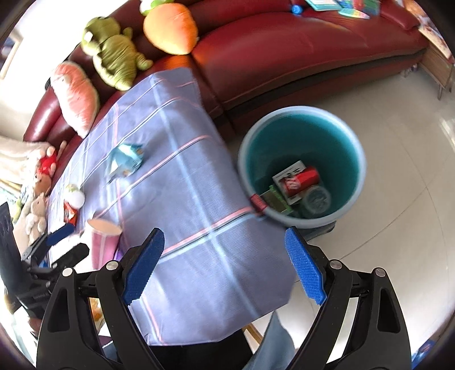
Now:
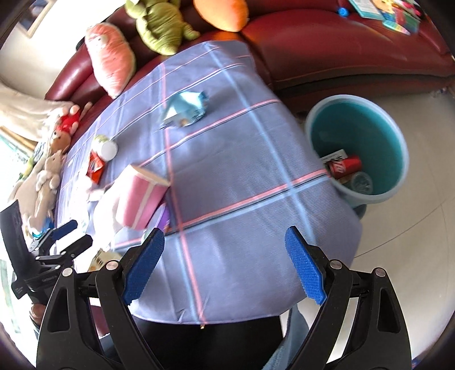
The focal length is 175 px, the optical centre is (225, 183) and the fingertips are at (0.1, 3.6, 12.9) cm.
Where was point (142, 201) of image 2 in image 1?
[100, 251]
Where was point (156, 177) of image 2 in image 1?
[111, 226]
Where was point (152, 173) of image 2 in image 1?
[108, 222]
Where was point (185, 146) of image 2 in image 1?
[130, 195]
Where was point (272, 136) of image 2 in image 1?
[194, 179]
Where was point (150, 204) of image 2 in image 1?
[107, 251]
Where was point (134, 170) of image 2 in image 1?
[89, 226]
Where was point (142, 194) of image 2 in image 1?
[99, 245]
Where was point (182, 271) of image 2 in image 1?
[140, 303]
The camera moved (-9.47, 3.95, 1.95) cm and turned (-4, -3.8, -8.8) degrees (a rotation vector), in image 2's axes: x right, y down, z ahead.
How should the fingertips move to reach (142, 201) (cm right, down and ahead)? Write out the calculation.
Match in image 1: (100, 251)
Lens distortion: too large to triangulate
Depth by eye: about 22.9 cm
Right of the camera: about -11.9 cm
Down from the camera: about 2.6 cm
From the fingertips = (right, down, depth) - fingertips = (-11.9, 2.6, 22.9) - (0.1, 3.6, 12.9) = (-12.0, -1.0, 10.0) cm
Between the fingers? no
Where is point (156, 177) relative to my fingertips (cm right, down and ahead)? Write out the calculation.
Match in image 1: (111, 226)
Lens distortion: too large to triangulate
Depth by eye: about 26.7 cm
Right of the camera: about -11.1 cm
Down from the camera: about -0.9 cm
From the fingertips = (right, down, depth) - fingertips = (-11.1, -0.9, 26.7) - (0.1, 3.6, 12.9) = (-11.2, -4.5, 13.8) cm
Between the fingers? no
